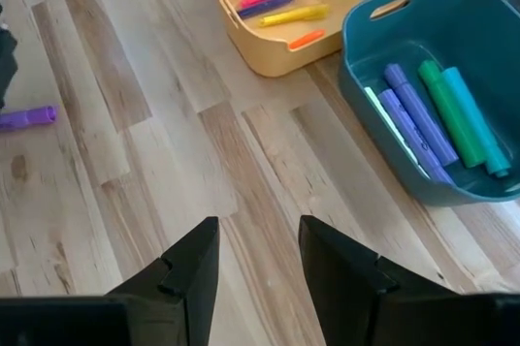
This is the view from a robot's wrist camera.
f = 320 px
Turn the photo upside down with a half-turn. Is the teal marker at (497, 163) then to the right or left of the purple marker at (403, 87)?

Left

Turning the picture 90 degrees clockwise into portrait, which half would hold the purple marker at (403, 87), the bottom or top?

Bottom

